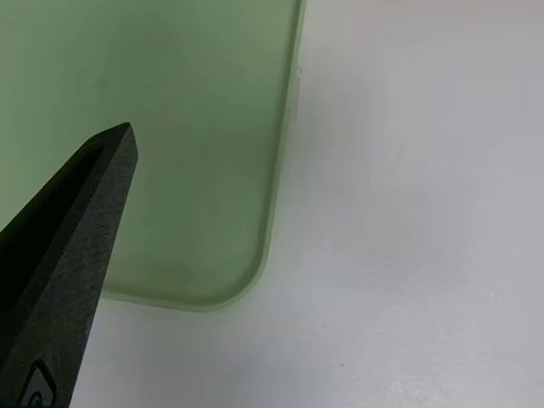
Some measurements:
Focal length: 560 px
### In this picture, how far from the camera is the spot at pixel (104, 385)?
about 30.8 cm

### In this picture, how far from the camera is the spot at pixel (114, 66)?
about 32.1 cm

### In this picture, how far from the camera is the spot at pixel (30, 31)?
about 32.5 cm

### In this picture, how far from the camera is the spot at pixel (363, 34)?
about 31.8 cm

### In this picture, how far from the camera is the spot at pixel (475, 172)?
about 30.9 cm

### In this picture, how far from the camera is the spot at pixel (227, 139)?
about 31.4 cm

